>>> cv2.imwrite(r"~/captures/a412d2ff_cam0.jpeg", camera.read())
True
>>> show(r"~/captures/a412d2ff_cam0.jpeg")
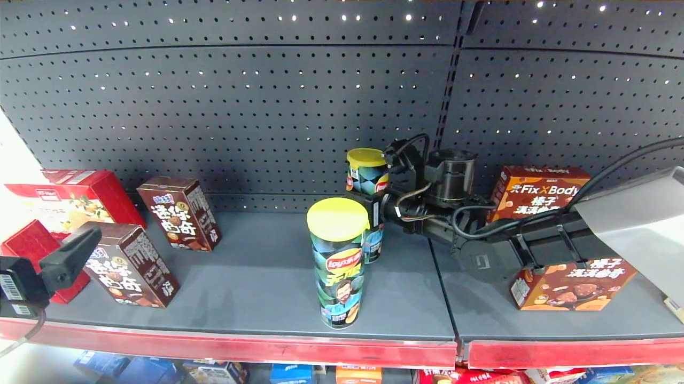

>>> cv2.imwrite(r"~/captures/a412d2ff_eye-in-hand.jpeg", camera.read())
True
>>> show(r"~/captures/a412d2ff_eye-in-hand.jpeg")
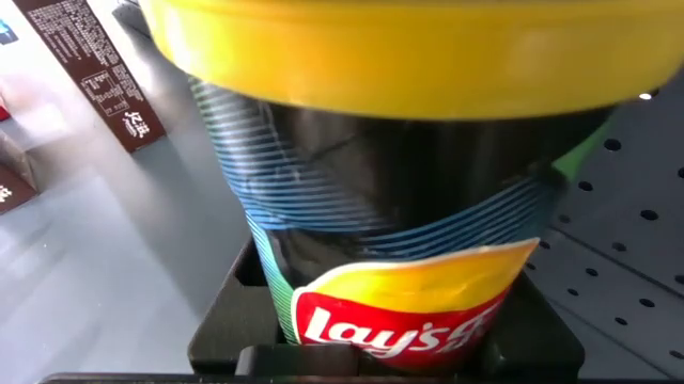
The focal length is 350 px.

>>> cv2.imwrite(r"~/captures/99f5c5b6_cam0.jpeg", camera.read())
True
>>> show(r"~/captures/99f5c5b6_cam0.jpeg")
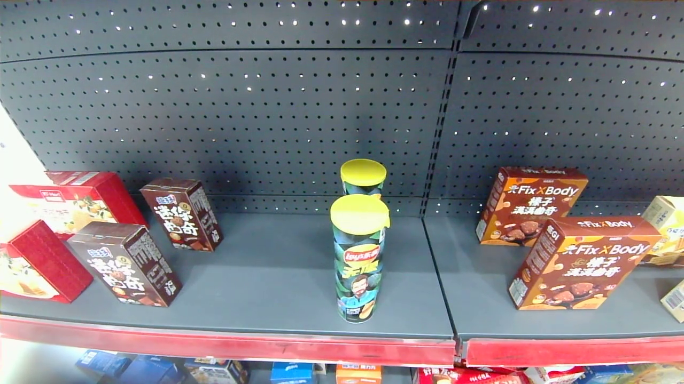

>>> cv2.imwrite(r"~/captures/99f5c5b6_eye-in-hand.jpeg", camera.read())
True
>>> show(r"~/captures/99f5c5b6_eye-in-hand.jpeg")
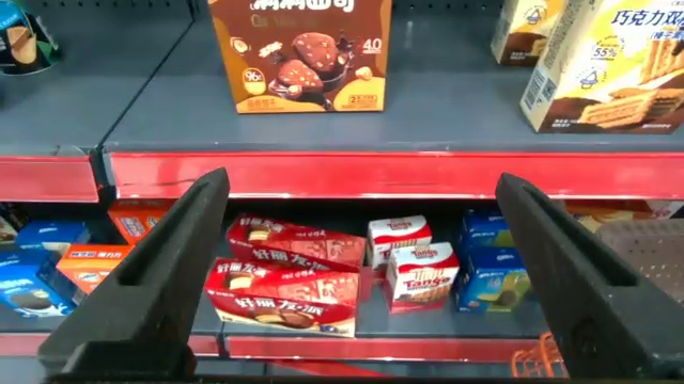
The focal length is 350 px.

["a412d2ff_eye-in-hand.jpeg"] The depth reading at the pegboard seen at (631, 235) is 0.155 metres.
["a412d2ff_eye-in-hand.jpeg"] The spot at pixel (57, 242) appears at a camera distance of 0.297 metres.
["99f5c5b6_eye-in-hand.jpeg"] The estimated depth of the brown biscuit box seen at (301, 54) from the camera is 0.278 metres.
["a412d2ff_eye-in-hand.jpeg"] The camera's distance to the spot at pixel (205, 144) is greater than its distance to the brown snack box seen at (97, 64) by 0.059 metres.
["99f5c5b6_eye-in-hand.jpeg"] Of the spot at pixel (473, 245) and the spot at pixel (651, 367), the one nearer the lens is the spot at pixel (651, 367).
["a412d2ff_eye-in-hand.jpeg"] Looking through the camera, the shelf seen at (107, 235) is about 0.297 metres away.
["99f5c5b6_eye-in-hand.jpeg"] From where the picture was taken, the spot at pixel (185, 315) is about 0.086 metres away.
